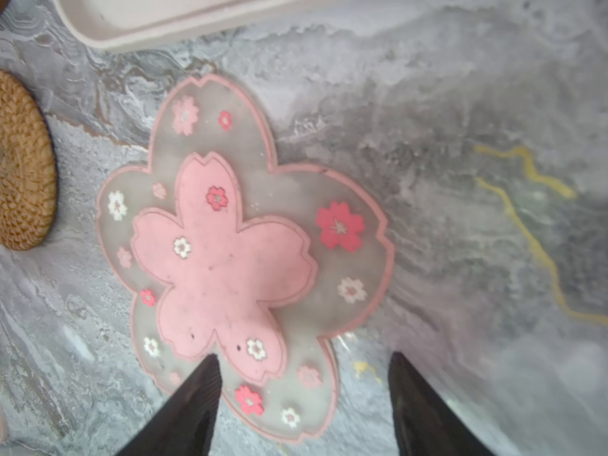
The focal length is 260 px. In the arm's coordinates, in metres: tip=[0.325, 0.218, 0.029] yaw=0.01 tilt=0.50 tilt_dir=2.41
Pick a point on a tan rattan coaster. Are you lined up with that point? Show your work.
Tan rattan coaster: at (5, 157)
Where the gripper would land: (313, 344)
Offset right in the picture ≈ -0.203 m
Offset up in the picture ≈ 0.080 m
Picture right, in the arm's axes = (cos(yaw), sin(yaw)) = (cos(0.01), sin(0.01)) = (1.000, 0.010)
Picture up, in the arm's axes = (-sin(yaw), cos(yaw)) = (-0.010, 1.000)
Move = offset right × picture right + offset up × picture up = -0.203 × (1.000, 0.010) + 0.080 × (-0.010, 1.000) = (-0.204, 0.078) m
New position = tip + move = (0.325, 0.218) + (-0.204, 0.078) = (0.121, 0.296) m
Length of the move = √((-0.204)² + 0.078²) = 0.218 m
Lined up (within 0.02 m)? 0.218 ≥ 0.02, so no
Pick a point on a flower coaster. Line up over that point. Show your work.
Flower coaster: at (248, 249)
Where the gripper would land: (313, 344)
Offset right in the picture ≈ -0.030 m
Offset up in the picture ≈ 0.036 m
Picture right, in the arm's axes = (cos(yaw), sin(yaw)) = (cos(0.01), sin(0.01)) = (1.000, 0.010)
Picture up, in the arm's axes = (-sin(yaw), cos(yaw)) = (-0.010, 1.000)
Move = offset right × picture right + offset up × picture up = -0.030 × (1.000, 0.010) + 0.036 × (-0.010, 1.000) = (-0.030, 0.036) m
New position = tip + move = (0.325, 0.218) + (-0.030, 0.036) = (0.295, 0.254) m
Length of the move = √((-0.030)² + 0.036²) = 0.047 m
Lined up before moving (within 0.02 m)? 0.047 ≥ 0.02, so no
